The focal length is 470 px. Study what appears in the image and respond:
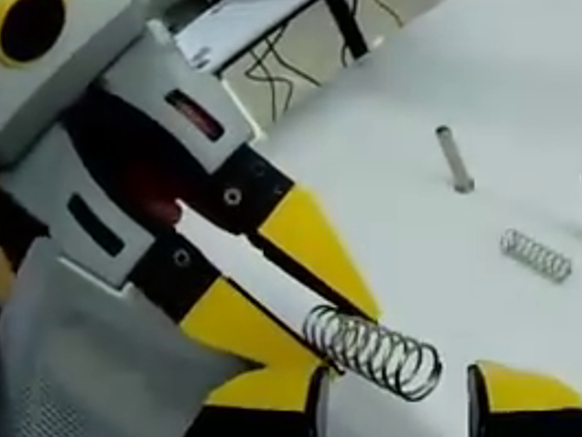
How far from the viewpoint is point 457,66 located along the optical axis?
1.667 ft

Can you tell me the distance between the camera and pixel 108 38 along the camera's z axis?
0.455 feet

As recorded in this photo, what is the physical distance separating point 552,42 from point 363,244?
0.331 metres

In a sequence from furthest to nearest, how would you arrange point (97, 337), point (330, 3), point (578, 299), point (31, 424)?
point (330, 3) > point (97, 337) > point (578, 299) > point (31, 424)

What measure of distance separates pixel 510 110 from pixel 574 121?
70 mm

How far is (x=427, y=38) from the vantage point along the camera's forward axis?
620 millimetres

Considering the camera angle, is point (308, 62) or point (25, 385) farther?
point (308, 62)

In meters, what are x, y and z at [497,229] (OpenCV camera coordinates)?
(0.143, 0.010, 0.303)

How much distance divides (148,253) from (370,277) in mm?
223

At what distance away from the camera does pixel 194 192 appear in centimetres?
15.4

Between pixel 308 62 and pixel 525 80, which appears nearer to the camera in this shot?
pixel 525 80

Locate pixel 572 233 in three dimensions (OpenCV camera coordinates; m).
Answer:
(0.180, 0.014, 0.262)

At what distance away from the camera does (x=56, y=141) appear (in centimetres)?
14.8

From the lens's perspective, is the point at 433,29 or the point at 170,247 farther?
the point at 433,29

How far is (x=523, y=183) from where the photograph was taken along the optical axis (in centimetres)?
31.8

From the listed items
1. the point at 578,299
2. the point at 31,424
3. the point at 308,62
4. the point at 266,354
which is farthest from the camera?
the point at 308,62

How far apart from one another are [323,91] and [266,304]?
1.241 ft

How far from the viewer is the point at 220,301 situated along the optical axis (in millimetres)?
137

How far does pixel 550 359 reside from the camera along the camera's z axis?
216 millimetres

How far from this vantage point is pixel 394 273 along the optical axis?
327 mm

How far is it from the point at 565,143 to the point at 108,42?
0.335m

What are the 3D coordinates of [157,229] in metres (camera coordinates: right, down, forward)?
(-0.044, 0.004, 0.148)

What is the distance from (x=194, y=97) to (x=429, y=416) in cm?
20.1
